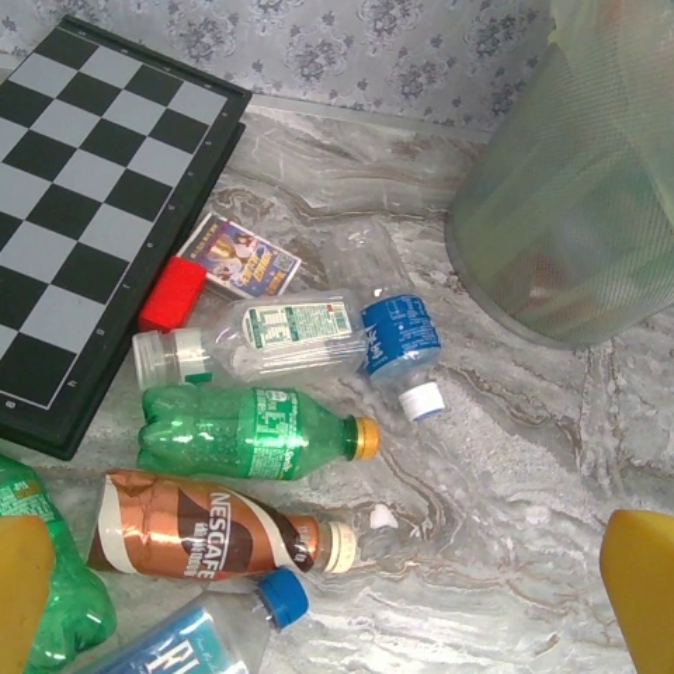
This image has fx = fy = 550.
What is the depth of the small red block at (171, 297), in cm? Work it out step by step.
Actual size ≈ 3.3 cm
Edges: (153, 288), (192, 309)
Size in the image = √((192 − 153)² + (309 − 288)²) = 44 px
Depth = focal length × actual size ÷ size in the image = 550 × 3.3 ÷ 44 = 41.2 cm
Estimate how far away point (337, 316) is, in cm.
39.9
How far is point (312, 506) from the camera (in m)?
0.39
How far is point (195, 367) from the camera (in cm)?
37.8
